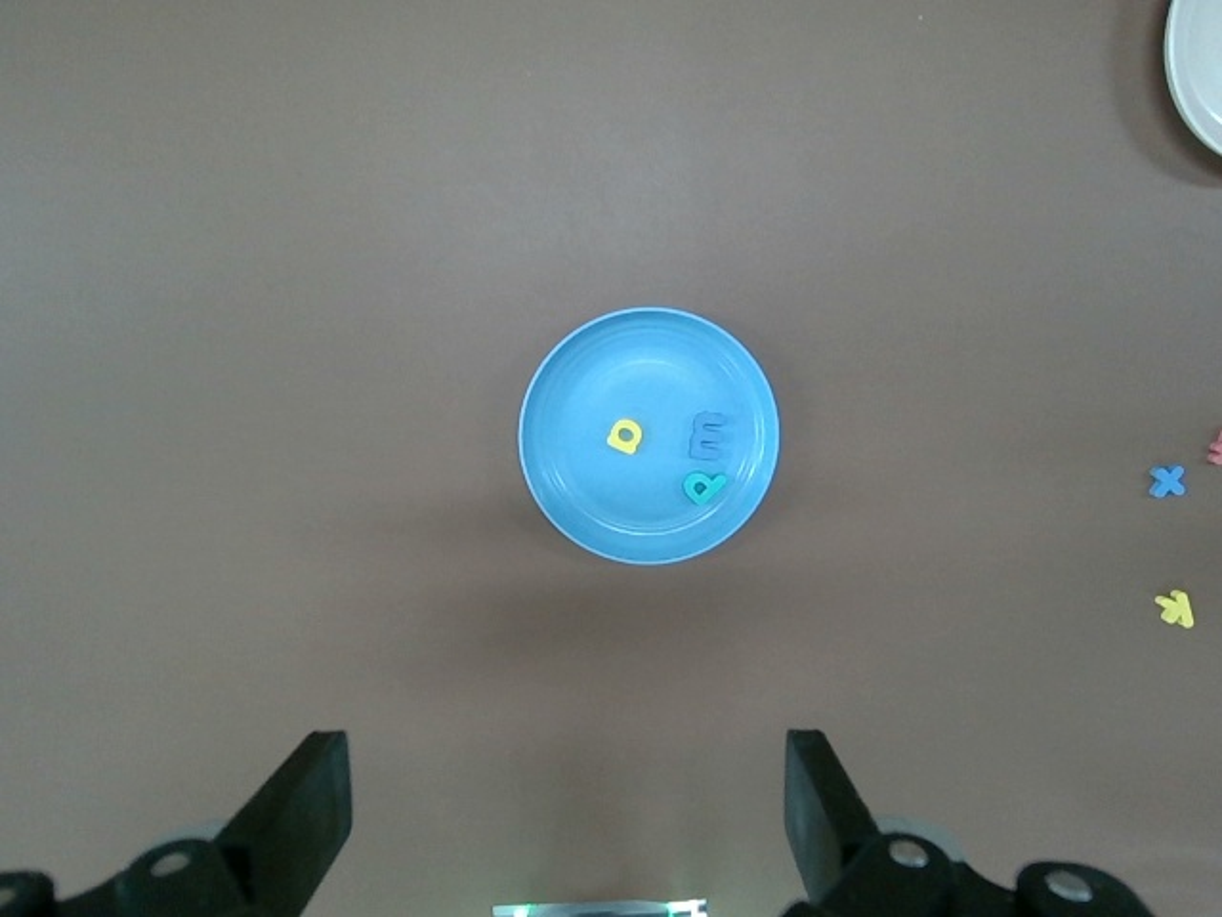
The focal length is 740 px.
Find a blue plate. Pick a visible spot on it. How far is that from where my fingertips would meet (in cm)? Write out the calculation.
Where the fingertips would meet: at (570, 746), depth ≈ 16.4 cm
Blue plate: at (652, 425), depth ≈ 57.6 cm
Ahead = object depth - fingertip depth = 57.6 - 16.4 = 41.2 cm
Right of the fingertips ≈ 3.8 cm
Down from the fingertips ≈ -9.5 cm
Straight-line distance = √(ahead² + right² + down²) = √(41.2² + 3.8² + (-9.5)²) = 42.5 cm
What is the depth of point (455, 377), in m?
0.573
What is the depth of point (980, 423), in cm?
58.7
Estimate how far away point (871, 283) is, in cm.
56.5
